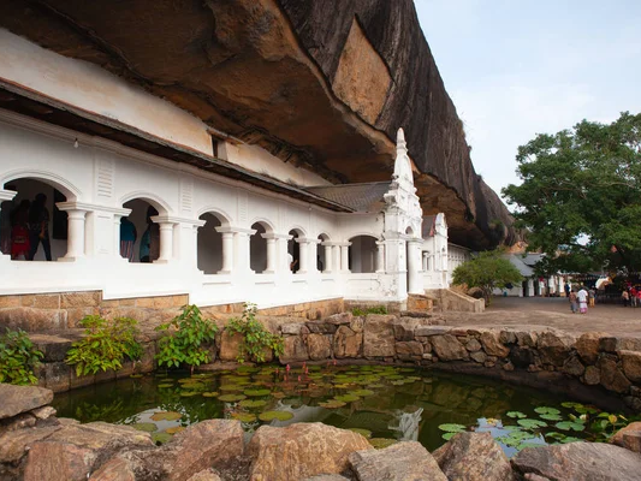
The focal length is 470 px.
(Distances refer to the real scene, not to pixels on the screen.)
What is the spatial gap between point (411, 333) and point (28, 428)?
22.1ft

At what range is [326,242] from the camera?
56.4 feet

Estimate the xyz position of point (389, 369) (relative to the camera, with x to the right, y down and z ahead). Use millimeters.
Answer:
(1246, 2354, 8562)

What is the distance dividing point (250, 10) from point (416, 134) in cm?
1198

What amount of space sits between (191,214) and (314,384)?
5264 millimetres

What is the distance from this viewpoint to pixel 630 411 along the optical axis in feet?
20.2

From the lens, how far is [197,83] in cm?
1164

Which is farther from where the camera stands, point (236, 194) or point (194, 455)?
point (236, 194)

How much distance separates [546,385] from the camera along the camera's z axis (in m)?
7.68

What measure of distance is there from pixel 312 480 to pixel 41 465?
1.74 meters

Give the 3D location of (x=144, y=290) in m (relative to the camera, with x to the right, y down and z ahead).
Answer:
(-3.49, 0.99, 9.26)

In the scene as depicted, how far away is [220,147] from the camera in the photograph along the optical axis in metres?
14.4

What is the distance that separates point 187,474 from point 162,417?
9.21 ft

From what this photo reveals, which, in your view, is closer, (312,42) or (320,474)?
(320,474)

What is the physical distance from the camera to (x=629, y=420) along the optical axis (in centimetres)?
579

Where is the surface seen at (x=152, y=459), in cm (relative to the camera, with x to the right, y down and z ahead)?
(-112, 145, 309)

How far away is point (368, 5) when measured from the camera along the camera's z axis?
43.0 feet

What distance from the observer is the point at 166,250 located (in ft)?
33.2

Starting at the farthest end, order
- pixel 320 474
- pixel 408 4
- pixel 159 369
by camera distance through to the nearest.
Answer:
pixel 408 4
pixel 159 369
pixel 320 474

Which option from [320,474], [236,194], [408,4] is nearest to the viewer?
[320,474]

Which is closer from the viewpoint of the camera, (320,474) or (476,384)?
(320,474)

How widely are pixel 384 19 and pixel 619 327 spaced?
10703mm

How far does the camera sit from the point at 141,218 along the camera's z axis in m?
12.6
